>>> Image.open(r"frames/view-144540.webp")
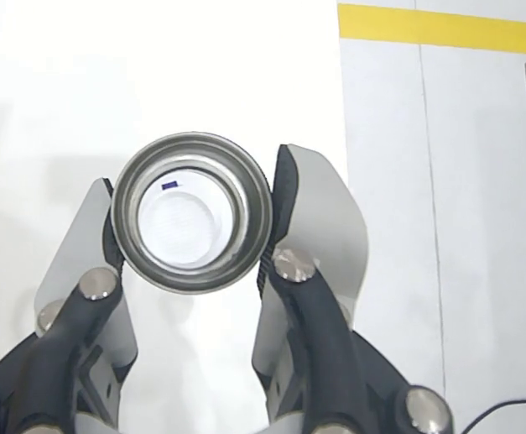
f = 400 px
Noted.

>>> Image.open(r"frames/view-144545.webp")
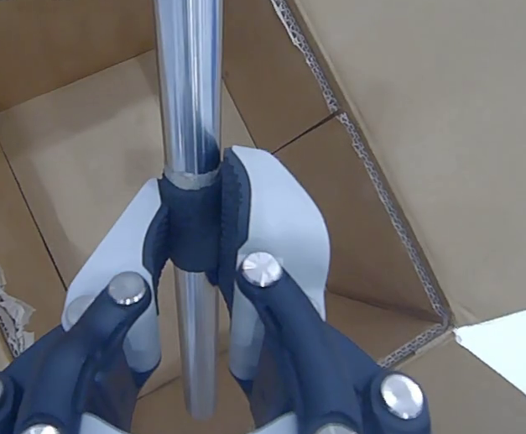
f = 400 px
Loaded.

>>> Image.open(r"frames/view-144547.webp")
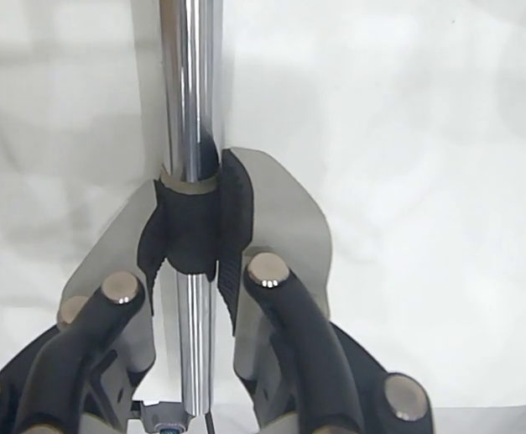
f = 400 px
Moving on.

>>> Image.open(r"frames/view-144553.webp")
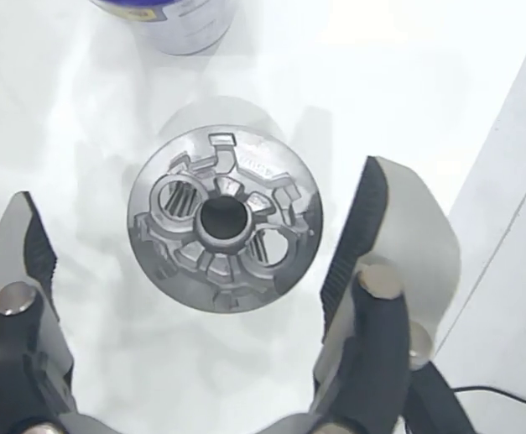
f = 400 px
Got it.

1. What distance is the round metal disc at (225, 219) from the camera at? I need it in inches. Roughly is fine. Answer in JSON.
{"result_in": 4}
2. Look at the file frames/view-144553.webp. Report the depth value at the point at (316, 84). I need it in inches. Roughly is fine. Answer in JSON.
{"result_in": 6}
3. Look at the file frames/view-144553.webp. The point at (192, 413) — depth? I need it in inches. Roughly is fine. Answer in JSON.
{"result_in": 8}
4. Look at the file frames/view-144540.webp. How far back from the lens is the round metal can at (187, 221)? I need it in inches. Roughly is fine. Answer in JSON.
{"result_in": 4}
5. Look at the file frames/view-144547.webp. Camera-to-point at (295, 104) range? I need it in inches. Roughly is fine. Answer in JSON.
{"result_in": 5}
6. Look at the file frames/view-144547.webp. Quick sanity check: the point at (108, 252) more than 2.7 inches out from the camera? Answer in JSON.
{"result": true}
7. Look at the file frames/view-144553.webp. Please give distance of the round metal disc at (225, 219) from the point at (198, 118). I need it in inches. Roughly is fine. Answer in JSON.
{"result_in": 3}
